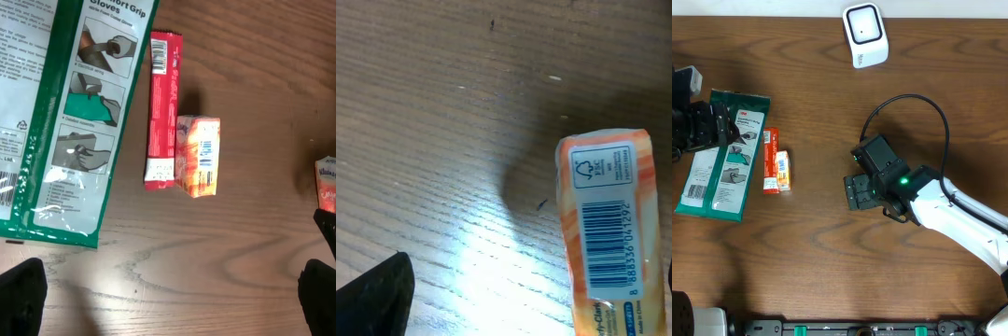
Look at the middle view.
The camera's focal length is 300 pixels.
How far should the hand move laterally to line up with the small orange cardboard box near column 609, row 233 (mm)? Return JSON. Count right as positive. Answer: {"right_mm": 21}
